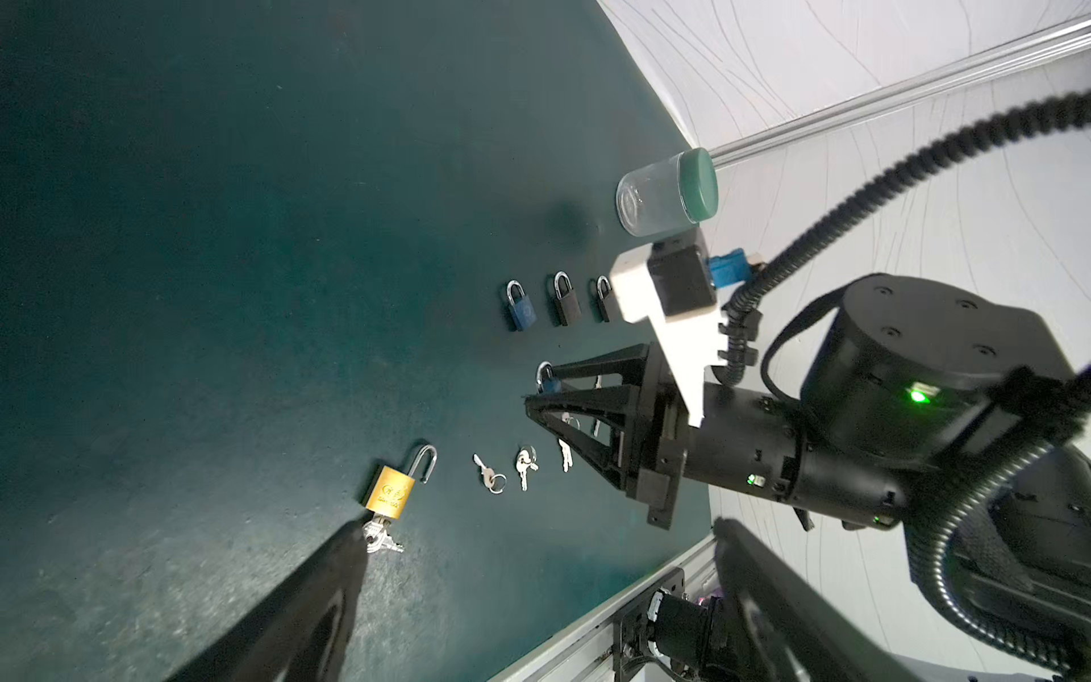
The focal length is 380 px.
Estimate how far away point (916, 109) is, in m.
0.658
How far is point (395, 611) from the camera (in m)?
0.247
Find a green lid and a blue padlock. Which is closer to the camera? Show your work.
Green lid: at (695, 164), depth ≈ 44.9 cm
Blue padlock: at (524, 316), depth ≈ 34.7 cm
Comparison: 34.7 < 44.9
Closer: blue padlock
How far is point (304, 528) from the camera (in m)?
0.211
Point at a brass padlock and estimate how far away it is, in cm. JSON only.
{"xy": [392, 489], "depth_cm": 24.0}
